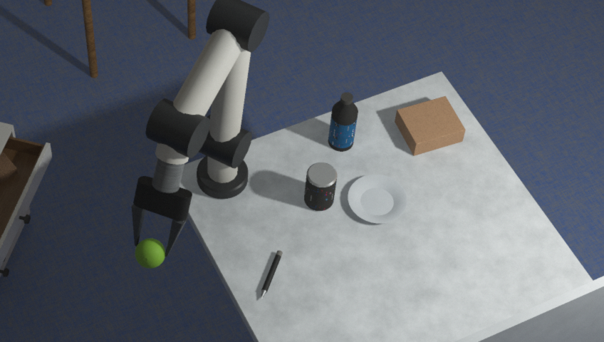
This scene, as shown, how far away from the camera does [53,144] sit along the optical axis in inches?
168.06

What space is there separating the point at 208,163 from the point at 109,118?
128.7cm

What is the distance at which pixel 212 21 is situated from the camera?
2.790 metres

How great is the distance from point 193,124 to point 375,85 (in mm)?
1821

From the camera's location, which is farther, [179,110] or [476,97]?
[476,97]

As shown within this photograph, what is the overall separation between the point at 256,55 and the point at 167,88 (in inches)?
13.65

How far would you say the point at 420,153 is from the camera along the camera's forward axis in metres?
3.293

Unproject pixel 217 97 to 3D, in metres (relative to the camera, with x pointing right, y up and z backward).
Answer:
(-0.193, 0.168, -2.948)

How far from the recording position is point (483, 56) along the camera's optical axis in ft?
15.128

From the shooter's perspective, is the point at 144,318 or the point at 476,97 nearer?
the point at 144,318

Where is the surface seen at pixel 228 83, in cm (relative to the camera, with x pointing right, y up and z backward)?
(-16.6, 19.6, -290.3)

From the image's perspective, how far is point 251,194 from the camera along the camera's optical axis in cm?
318.9

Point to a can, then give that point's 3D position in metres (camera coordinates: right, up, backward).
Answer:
(320, 186), at (0.043, -0.037, -3.085)

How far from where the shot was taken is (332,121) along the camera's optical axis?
3.215 meters

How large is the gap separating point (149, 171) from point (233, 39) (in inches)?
59.49

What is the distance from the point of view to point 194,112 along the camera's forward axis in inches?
109.39

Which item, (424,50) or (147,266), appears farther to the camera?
(424,50)

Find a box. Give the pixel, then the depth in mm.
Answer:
(429, 125), 3286 mm

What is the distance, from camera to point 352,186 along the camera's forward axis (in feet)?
10.505
